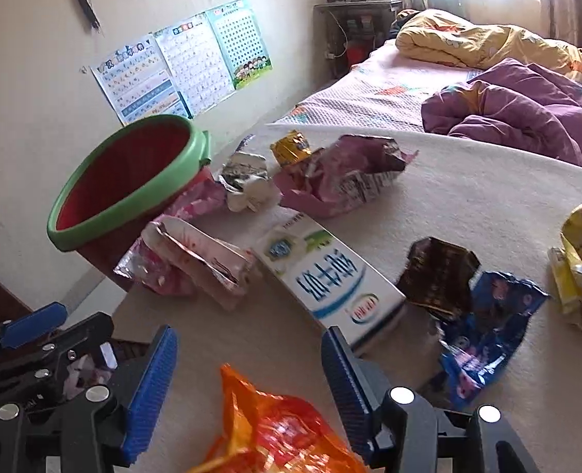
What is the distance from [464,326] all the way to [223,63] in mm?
1943

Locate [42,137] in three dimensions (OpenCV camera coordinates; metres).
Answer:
(-1.063, -0.463, 1.025)

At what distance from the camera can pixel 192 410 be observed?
18.9cm

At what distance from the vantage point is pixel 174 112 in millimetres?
1553

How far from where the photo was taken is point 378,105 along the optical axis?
1.101 metres

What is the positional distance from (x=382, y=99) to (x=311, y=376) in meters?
1.181

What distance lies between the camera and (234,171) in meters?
0.312

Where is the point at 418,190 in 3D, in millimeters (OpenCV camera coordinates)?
(124, -45, 288)

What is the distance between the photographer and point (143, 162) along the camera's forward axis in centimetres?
44.9

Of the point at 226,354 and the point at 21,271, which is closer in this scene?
the point at 226,354

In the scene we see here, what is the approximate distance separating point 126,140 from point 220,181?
9.39 inches

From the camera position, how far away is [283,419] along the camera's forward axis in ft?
0.516

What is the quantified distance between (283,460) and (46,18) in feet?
5.364

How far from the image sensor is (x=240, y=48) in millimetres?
1750

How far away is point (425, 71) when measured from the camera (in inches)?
50.33

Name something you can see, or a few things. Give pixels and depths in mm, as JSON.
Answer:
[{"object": "crinkled orange snack wrapper", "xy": [267, 465], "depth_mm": 128}]

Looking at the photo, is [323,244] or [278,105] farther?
[278,105]

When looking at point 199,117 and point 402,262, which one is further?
point 199,117
